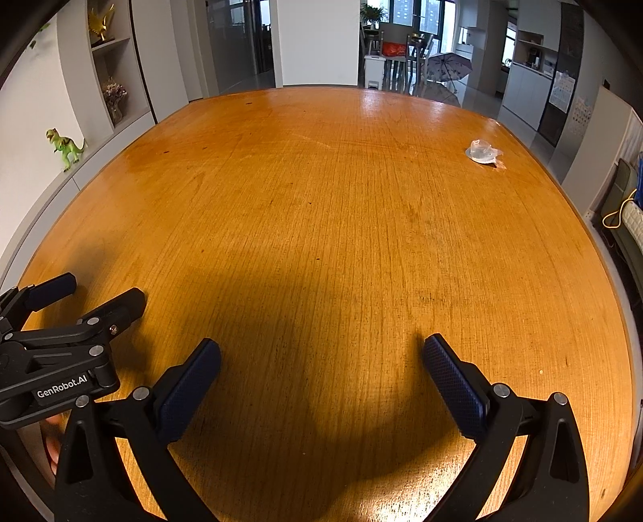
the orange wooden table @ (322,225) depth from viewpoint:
0.17 meters
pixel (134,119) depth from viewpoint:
0.84 meters
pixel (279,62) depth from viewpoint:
1.73 meters
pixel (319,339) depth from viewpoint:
0.12 meters
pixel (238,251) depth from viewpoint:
0.15 meters
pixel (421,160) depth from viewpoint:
0.22 meters
